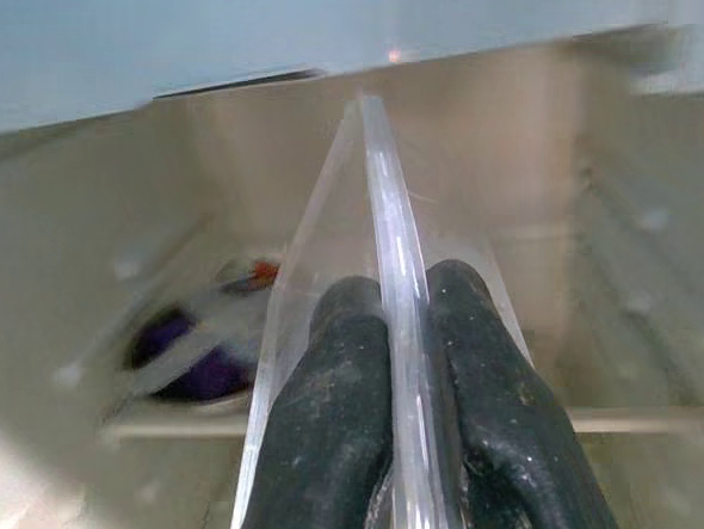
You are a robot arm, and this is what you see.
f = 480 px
Q1. What's the range from the camera to point (x=693, y=54)?
A1. 6.2 inches.

Q2. Which of the two, point (x=93, y=391) or point (x=405, y=358), is further from the camera?
A2. Point (x=93, y=391).

Q3. What's the length of the vector from point (x=230, y=334) to point (x=430, y=509)?
A3. 12.0 inches.

Q4. Compared to point (x=310, y=410), how much farther from the lens is point (x=230, y=334)?
A4. 11.4 inches.

Q5. What distance is point (x=430, y=509) from the camera at?
A5. 2.4 inches.

Q6. Work out how far point (x=369, y=392) is from the camera's viewpoint.
A6. 2.4 inches.

Q7. how far point (x=369, y=392) from point (x=310, y=410)
A7. 0.3 inches.

